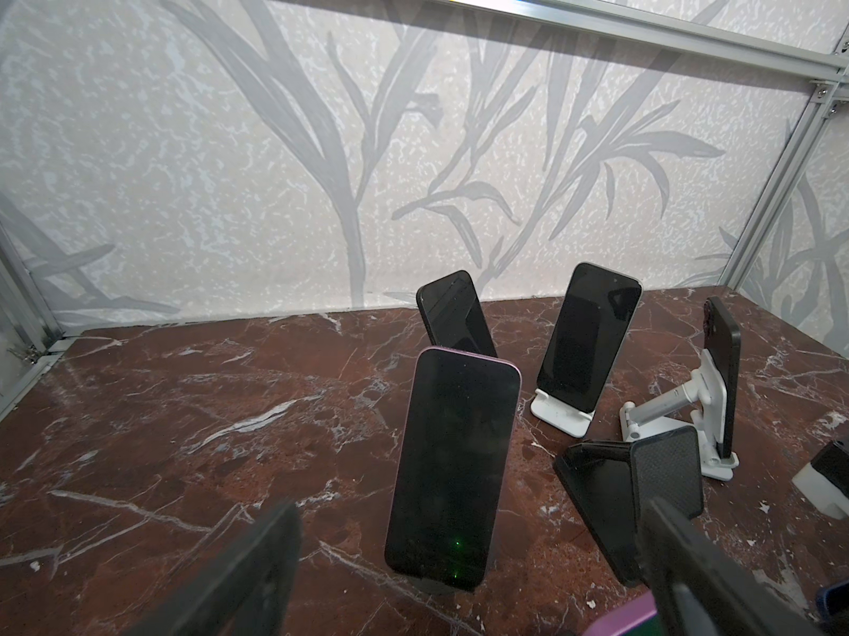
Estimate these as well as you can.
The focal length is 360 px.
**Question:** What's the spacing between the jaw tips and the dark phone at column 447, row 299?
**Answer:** The straight-line distance between the gripper tips and the dark phone at column 447, row 299 is 9.7 in.

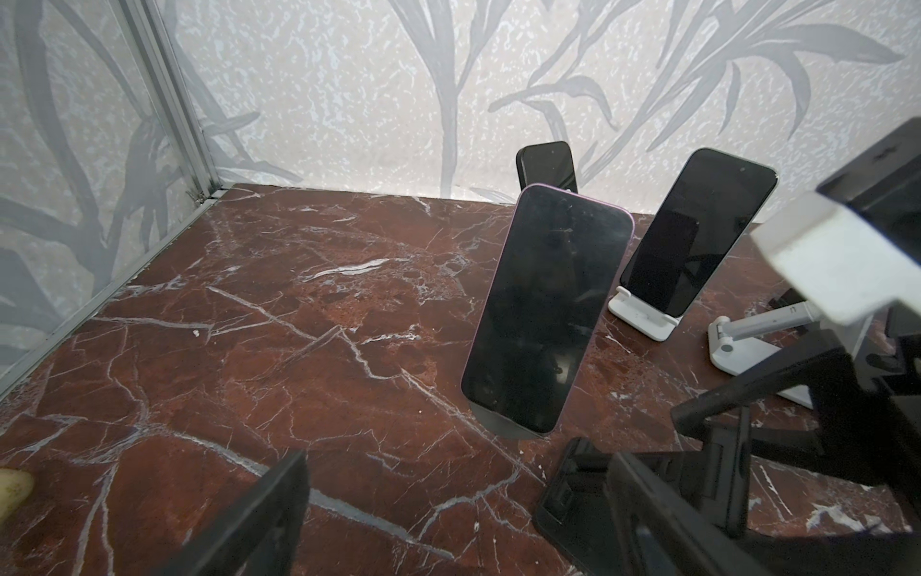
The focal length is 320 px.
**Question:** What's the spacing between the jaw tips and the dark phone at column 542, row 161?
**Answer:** The straight-line distance between the gripper tips and the dark phone at column 542, row 161 is 10.2 in.

